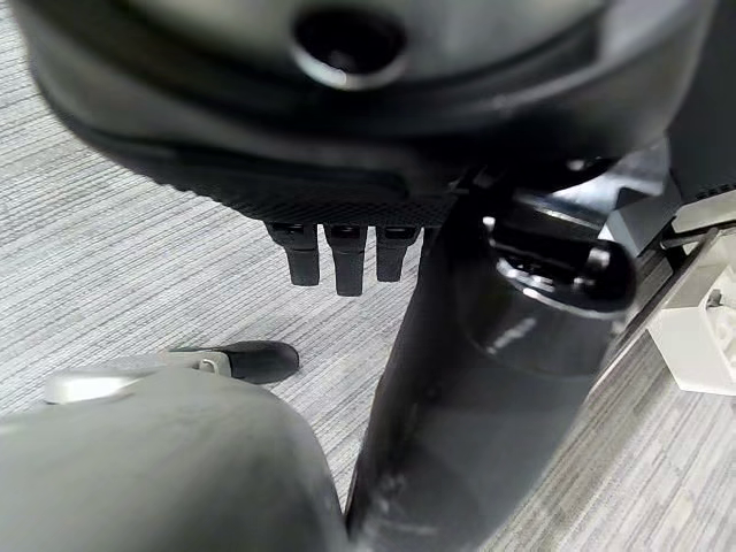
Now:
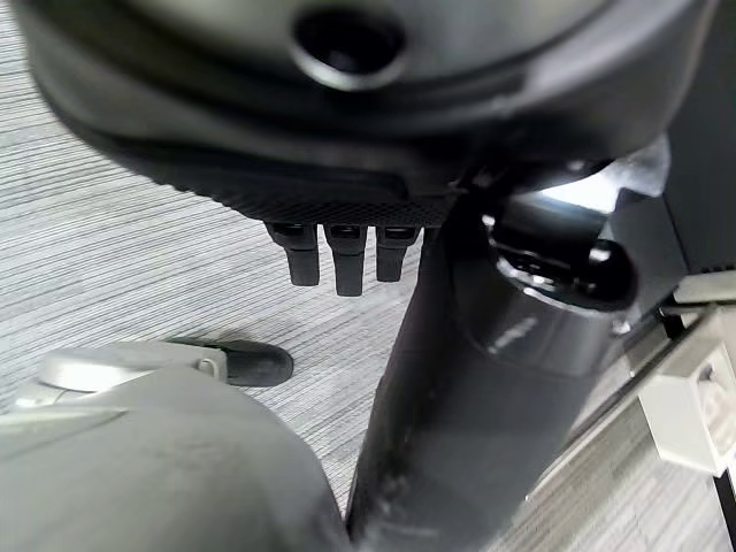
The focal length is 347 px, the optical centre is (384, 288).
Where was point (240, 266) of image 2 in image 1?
[229, 269]
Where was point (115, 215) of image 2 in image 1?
[99, 239]
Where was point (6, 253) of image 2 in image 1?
[2, 293]
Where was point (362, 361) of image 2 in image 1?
[366, 343]
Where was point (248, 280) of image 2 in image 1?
[240, 281]
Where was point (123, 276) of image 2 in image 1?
[117, 297]
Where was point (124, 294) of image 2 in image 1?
[122, 315]
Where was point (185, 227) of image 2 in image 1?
[169, 239]
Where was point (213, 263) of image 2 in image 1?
[202, 271]
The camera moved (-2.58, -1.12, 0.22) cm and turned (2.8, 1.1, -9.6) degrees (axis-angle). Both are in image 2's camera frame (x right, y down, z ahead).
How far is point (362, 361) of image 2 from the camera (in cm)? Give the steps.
Match in image 1: (366, 343)
Lens distortion: small
Without the rotation = (366, 343) rotated by (-2.8, -1.1, 9.6) degrees = (349, 356)
Shift in x = 349 − 362 = -13 px
Pixels from centre = 349 − 384 = -35 px
Depth = (focal length × move right − pixels from centre × move ahead) / shift = (347 × (-2.58) − (-35) × 0.22) / (-13) = (-895.26 − (-7.7)) / (-13) = -887.56 / (-13) = 68.3 cm
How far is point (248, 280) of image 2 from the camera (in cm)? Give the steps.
Match in image 1: (240, 281)
Lens distortion: small
Without the rotation = (240, 281) rotated by (-2.8, -1.1, 9.6) degrees = (234, 273)
Shift in x = 234 − 248 = -14 px
Pixels from centre = 234 − 384 = -150 px
Depth = (focal length × move right − pixels from centre × move ahead) / shift = (347 × (-2.58) − (-150) × 0.22) / (-14) = (-895.26 − (-33)) / (-14) = -862.26 / (-14) = 61.6 cm
